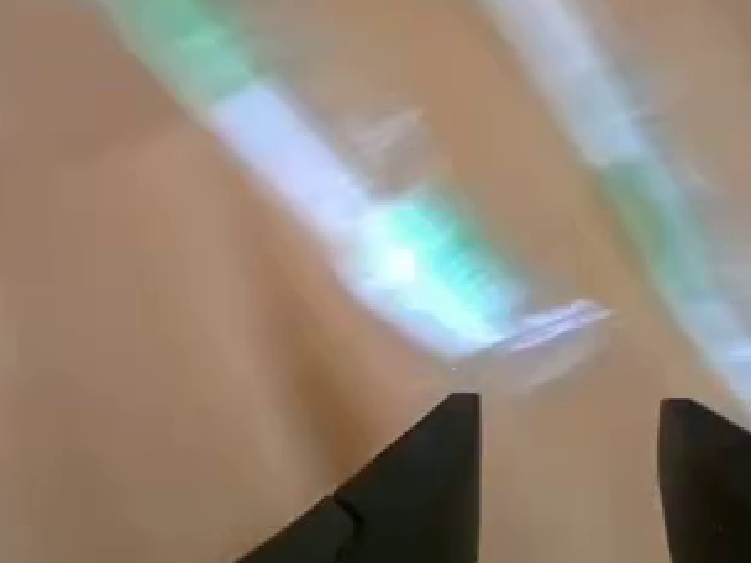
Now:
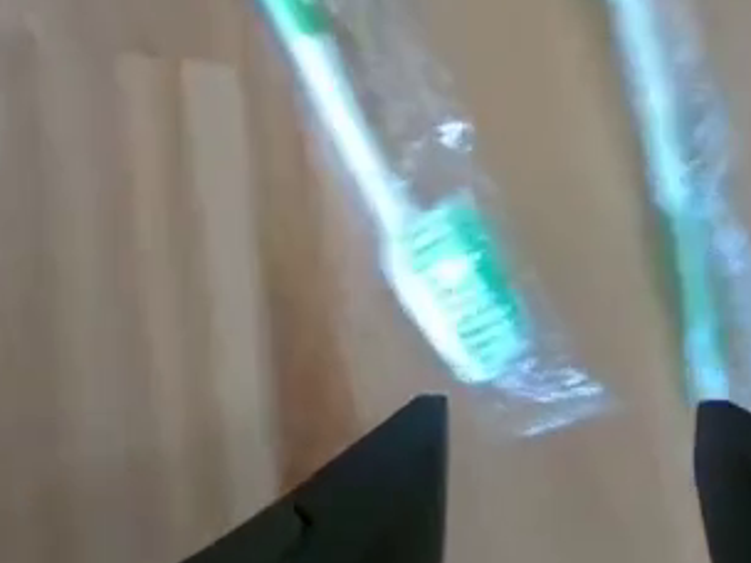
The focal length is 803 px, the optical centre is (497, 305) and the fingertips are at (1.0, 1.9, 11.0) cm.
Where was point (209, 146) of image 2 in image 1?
[183, 205]
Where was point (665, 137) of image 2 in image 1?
[596, 94]
